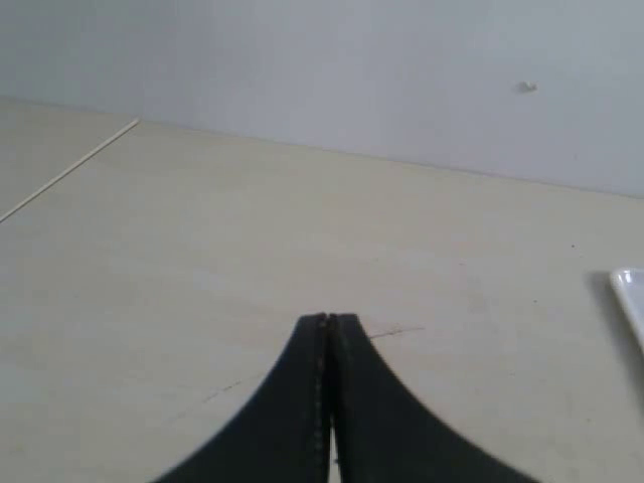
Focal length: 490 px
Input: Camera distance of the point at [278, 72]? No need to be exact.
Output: 0.65 meters or so.
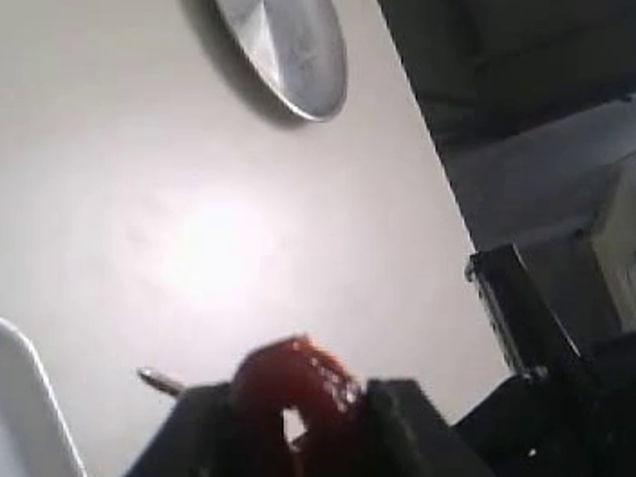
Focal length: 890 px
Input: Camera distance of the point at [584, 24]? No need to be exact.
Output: 2.80 meters or so.
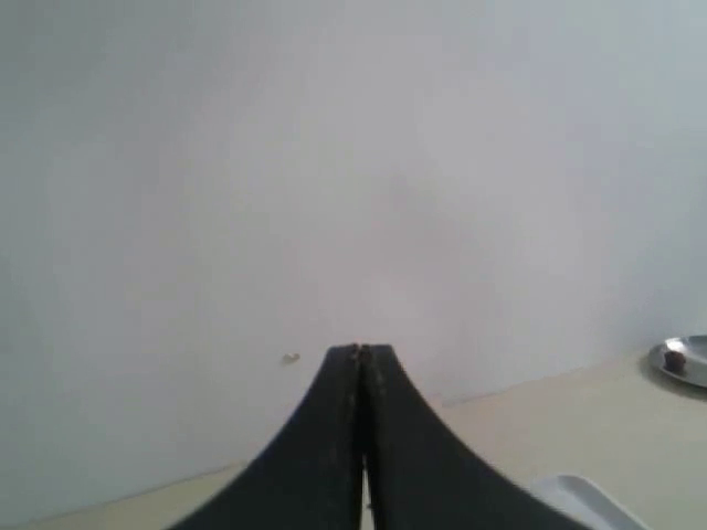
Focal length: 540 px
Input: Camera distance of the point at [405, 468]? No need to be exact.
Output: 0.07 meters or so.
